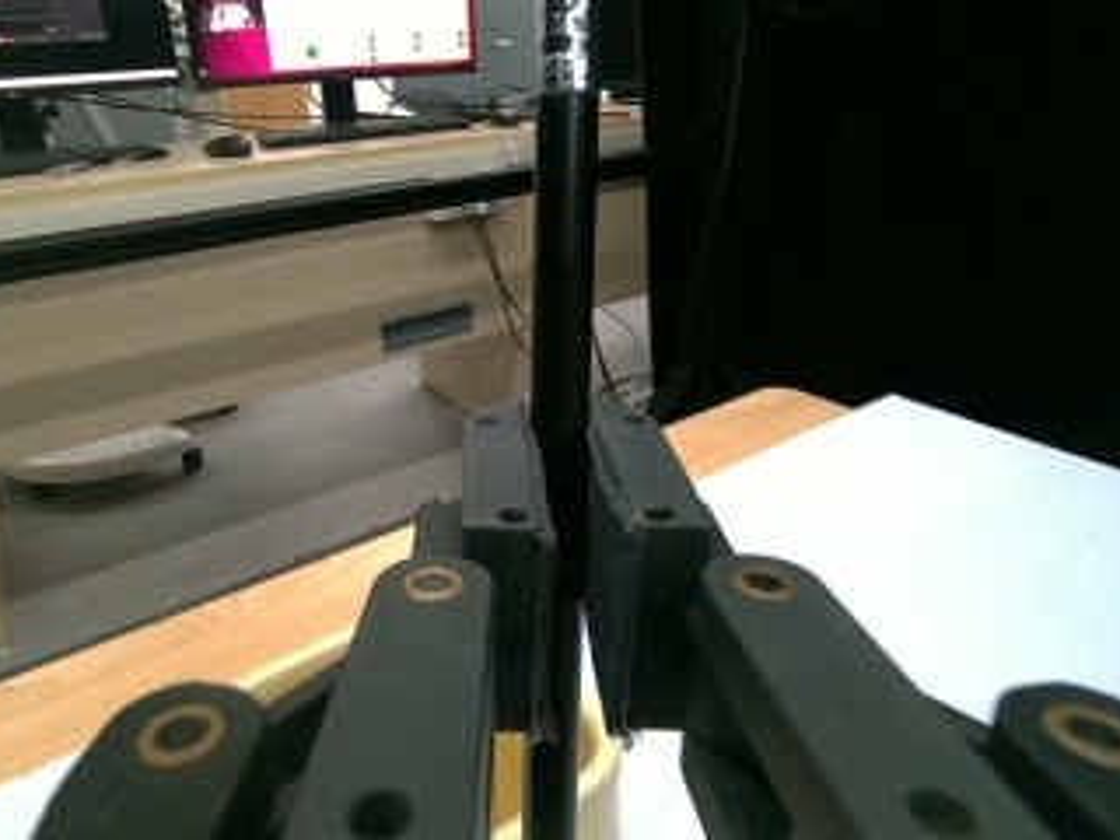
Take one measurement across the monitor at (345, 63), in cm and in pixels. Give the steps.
Physical size ≈ 60.9 cm
Edge pixels: (194, 63), (474, 63)
Size in the image = 474 − 194 = 280 px
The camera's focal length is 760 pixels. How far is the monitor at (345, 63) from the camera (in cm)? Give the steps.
Depth = focal length × physical size ÷ size in the image = 760 × 60.9 ÷ 280 = 165.3 cm
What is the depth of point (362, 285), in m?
1.47
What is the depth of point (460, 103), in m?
1.78
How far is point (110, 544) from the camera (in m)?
1.63
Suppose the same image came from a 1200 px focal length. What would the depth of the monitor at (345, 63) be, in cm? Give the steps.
Depth = focal length × physical size ÷ size in the image = 1200 × 60.9 ÷ 280 = 261.0 cm
